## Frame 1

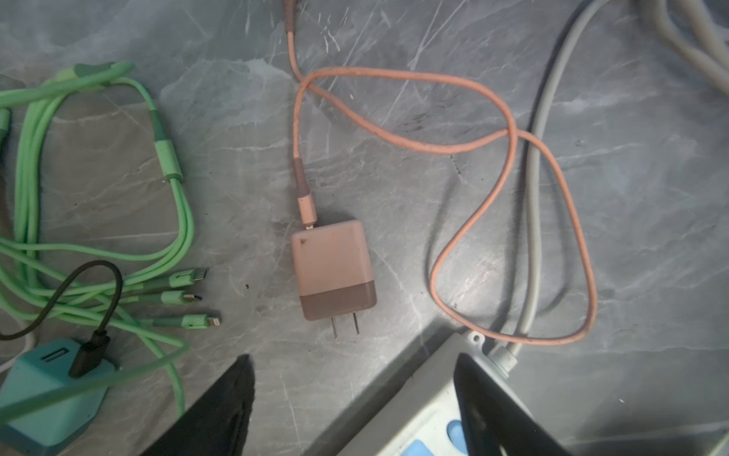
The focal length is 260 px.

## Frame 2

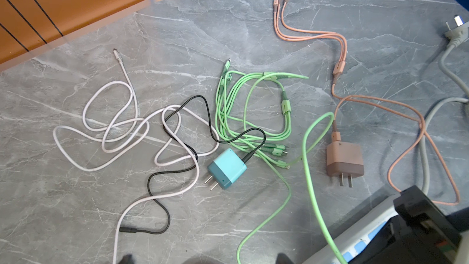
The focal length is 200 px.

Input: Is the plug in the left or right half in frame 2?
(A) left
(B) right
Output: B
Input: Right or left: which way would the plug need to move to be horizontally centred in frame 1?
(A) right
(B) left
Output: A
